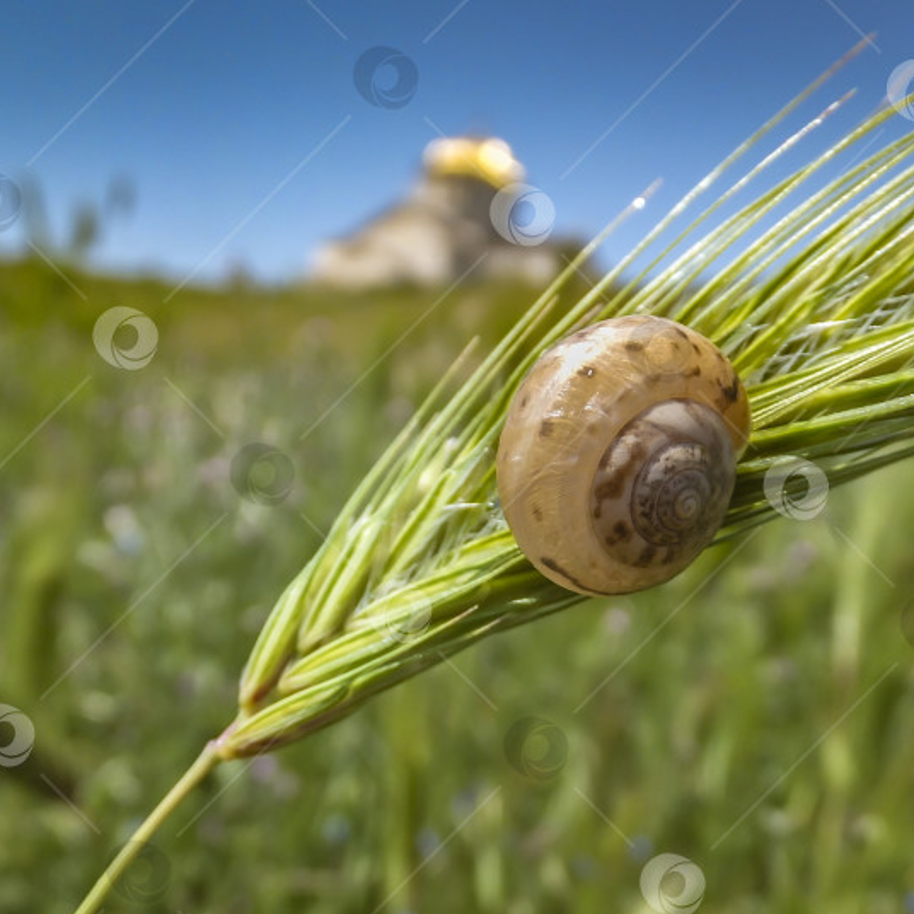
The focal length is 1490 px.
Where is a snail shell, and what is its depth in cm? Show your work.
Location: (623, 452)
Opposite edges: (565, 585), (681, 326)
Span in pixels = √((681 − 565)² + (585 − 326)²) = 284 px
Actual span ≈ 1.4 cm
Distance = focal length × actual span / span in pixels = 1490 × 1.4 / 284 = 7.3 cm
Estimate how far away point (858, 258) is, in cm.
7.6
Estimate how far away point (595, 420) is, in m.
0.07
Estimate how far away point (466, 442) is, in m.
0.08
